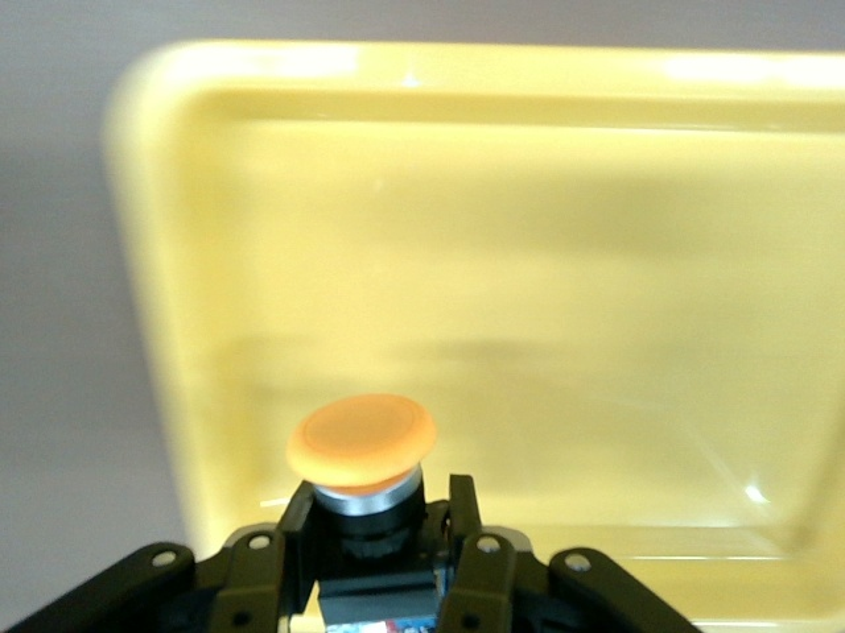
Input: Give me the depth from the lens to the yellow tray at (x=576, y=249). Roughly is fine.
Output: around 208 mm
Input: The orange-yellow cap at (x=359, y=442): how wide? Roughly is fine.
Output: around 40 mm
